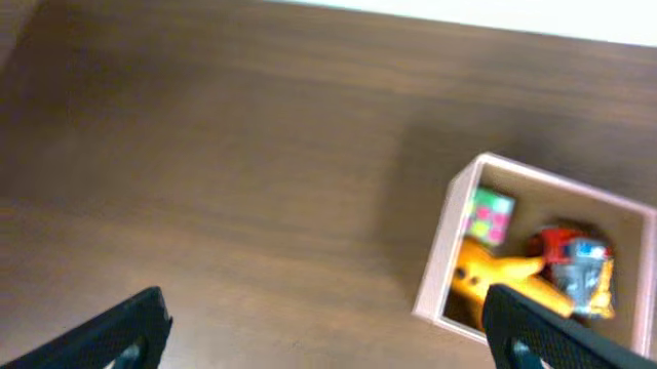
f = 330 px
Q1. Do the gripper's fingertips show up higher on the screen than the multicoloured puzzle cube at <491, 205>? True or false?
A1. false

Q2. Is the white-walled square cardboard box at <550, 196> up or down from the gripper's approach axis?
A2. down

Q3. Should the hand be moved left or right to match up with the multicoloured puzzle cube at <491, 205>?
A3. right

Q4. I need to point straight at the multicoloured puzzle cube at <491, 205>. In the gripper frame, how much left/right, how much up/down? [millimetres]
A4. 190 mm right, 121 mm down

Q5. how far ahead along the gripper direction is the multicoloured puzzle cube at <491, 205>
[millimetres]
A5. around 272 mm

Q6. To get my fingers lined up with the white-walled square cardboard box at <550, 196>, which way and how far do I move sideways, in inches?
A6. 10.2 in right

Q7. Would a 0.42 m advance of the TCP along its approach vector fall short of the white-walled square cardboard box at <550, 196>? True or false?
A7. false

